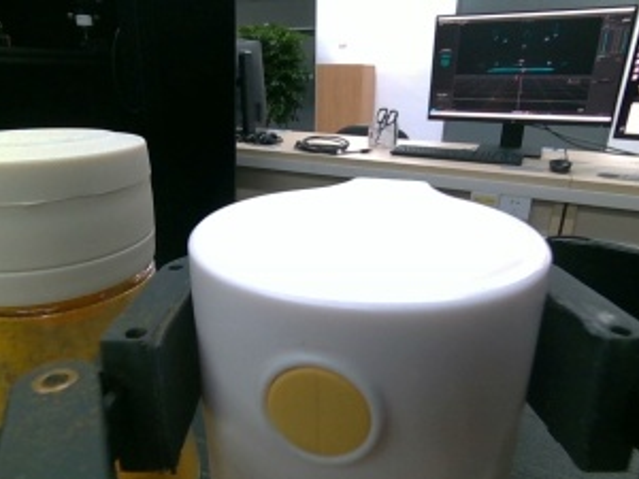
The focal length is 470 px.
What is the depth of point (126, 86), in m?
1.43
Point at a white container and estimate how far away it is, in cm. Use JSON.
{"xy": [367, 279], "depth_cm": 6.3}
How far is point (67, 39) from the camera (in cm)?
134.2
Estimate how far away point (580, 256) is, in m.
0.75
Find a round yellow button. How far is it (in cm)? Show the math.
Location: (318, 409)
Endpoints: (282, 373), (357, 448)
Span in the image = √((357 − 282)² + (448 − 373)²) = 106 px
Actual span ≈ 1.5 cm
Distance = focal length × actual span ÷ span in the image = 470 × 1.5 ÷ 106 = 6.7 cm
